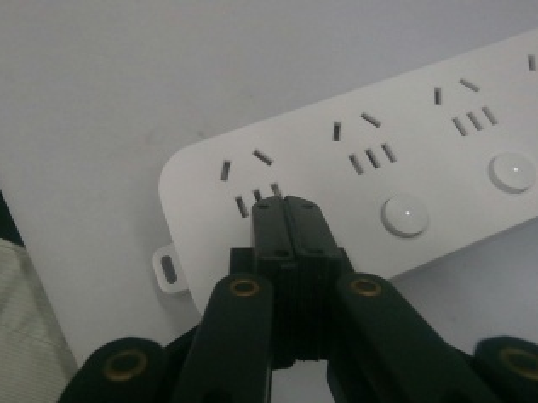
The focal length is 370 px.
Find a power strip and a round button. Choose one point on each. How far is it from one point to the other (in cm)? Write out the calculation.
Power strip: pixel (438, 157), depth ≈ 12.8 cm
Round button: pixel (404, 215), depth ≈ 11.9 cm
Gap across the image ≈ 2.5 cm
Depth gap = 12.8 - 11.9 = 0.9 cm
Total distance = sqrt(gap across the image^2 + depth gap^2) = sqrt(2.5^2 + 0.9^2) = 2.7 cm
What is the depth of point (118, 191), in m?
0.157
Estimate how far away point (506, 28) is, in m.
0.188
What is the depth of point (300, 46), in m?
0.184
